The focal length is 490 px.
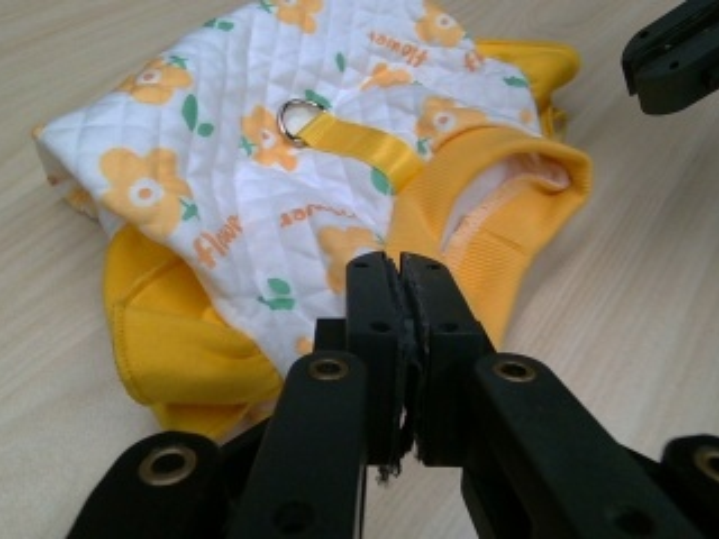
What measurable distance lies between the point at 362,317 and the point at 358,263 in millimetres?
24

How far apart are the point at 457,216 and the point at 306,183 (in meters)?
0.06

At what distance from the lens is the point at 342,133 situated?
195mm

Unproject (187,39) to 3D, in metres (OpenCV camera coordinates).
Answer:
(-0.066, -0.088, 0.183)

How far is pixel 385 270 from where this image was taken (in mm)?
103

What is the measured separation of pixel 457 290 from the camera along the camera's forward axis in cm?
9.2

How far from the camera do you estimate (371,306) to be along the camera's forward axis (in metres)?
0.09

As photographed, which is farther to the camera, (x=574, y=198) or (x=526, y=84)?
(x=526, y=84)

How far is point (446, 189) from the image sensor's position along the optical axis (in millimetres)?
176

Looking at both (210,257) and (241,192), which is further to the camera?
(241,192)

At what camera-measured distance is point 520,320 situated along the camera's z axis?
190 mm

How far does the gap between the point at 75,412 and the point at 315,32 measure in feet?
0.57

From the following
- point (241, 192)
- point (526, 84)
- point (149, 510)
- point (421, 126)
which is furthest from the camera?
point (526, 84)

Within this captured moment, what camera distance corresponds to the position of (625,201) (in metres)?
0.24

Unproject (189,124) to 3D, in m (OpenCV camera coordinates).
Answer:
(-0.058, -0.050, 0.165)

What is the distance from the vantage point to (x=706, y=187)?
0.842 feet

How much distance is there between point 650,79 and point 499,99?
0.195 feet
